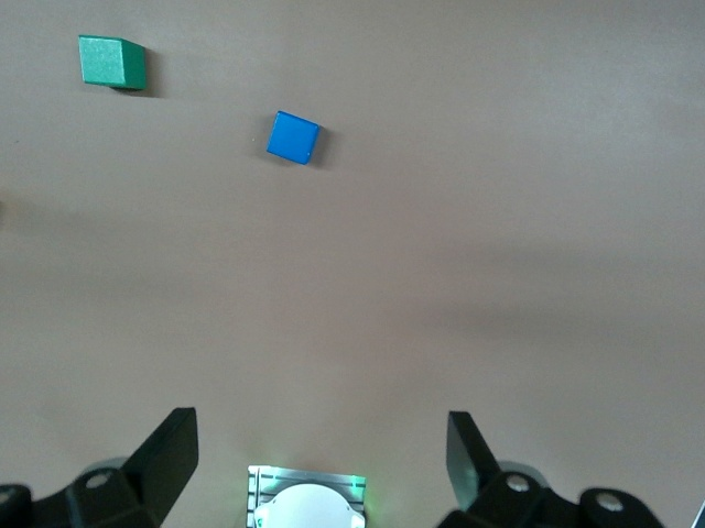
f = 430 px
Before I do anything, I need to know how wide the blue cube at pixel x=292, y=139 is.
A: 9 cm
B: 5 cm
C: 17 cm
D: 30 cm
B
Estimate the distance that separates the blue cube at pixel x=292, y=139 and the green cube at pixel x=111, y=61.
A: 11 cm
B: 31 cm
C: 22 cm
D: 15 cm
C
